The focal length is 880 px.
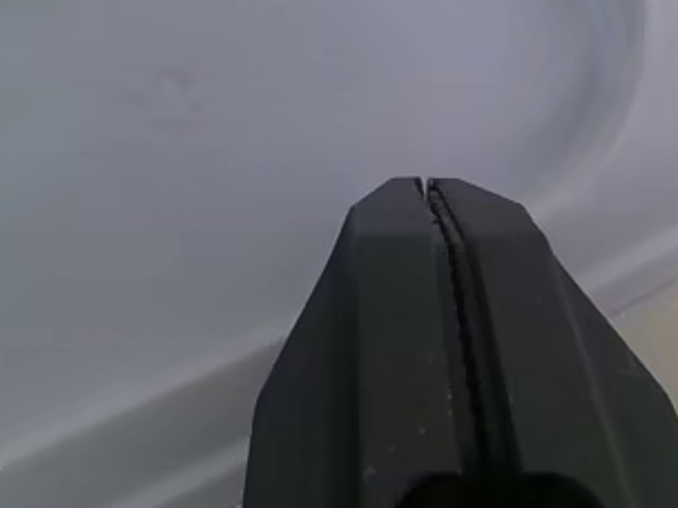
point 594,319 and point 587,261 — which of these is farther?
point 587,261

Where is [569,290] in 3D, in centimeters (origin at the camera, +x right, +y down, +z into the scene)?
(1.9, 0.3, 7.2)

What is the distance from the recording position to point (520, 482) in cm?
5.9

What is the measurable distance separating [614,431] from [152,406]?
4.8 cm

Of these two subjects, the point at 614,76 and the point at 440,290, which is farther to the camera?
the point at 614,76

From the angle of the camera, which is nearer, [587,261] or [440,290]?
[440,290]

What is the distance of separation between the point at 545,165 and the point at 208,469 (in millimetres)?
54

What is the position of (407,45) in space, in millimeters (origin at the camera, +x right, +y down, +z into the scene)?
(9, -26, 108)

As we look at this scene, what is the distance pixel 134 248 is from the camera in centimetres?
9.5

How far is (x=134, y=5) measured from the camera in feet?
0.32

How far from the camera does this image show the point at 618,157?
11.2 cm

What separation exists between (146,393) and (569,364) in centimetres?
4.5

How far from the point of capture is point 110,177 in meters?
0.10

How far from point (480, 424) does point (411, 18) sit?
62 millimetres

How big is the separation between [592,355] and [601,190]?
4.8 cm

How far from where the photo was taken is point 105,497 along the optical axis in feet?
0.29

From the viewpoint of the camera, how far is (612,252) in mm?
110

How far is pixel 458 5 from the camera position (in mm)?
111

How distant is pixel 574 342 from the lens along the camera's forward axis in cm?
6.7

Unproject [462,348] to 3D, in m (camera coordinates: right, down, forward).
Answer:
(0.009, 0.007, 0.069)

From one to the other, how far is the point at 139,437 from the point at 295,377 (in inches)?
1.14
